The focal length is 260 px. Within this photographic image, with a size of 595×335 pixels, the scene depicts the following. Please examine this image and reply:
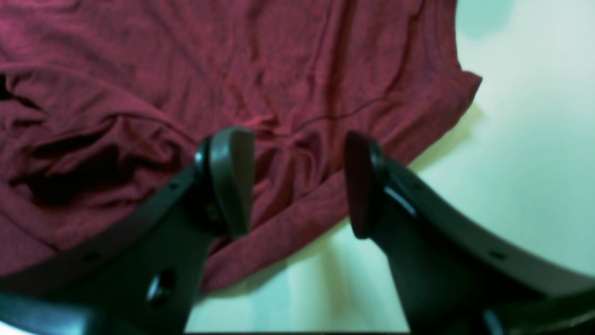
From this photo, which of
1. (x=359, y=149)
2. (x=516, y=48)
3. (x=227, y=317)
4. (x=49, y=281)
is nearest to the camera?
(x=49, y=281)

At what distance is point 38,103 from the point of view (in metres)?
0.140

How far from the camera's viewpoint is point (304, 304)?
0.154 m

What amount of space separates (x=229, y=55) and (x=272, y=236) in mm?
126

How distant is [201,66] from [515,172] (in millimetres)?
236

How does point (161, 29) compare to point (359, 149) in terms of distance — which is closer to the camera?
point (359, 149)

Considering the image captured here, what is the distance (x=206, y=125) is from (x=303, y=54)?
0.277ft

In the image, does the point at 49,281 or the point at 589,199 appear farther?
the point at 589,199

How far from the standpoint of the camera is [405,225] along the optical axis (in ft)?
0.234

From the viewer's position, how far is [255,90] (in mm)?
169

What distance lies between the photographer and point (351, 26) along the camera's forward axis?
18.4 cm

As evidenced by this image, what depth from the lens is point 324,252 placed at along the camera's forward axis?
0.524 feet

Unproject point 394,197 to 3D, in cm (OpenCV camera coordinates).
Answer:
(2.8, 0.9, 7.5)

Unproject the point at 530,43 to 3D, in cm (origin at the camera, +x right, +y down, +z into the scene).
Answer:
(18.6, -10.1, 20.2)

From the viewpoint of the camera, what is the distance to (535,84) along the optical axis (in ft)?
0.648

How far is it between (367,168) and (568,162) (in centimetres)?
21.3

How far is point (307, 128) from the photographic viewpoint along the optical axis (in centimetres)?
15.4

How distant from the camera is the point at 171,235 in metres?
0.070

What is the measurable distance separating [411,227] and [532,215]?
18.0 cm

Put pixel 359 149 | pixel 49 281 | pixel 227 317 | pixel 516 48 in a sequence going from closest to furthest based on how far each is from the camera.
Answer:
pixel 49 281 → pixel 359 149 → pixel 227 317 → pixel 516 48

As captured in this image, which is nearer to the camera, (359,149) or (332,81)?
(359,149)

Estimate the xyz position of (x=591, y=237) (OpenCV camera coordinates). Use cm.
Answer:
(21.9, 5.2, 18.6)

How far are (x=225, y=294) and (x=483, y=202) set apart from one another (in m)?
0.183
